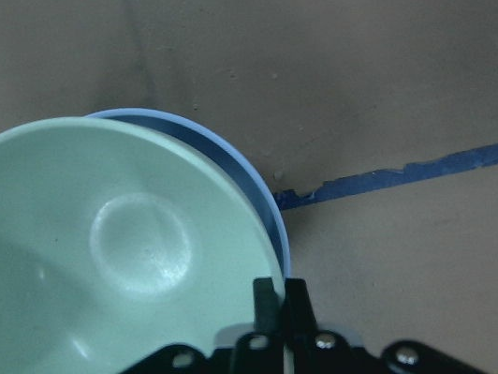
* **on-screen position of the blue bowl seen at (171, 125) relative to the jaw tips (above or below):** above
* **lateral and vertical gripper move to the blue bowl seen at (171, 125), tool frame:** 5.1 cm left, 6.4 cm up
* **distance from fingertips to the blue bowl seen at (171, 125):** 10.5 cm
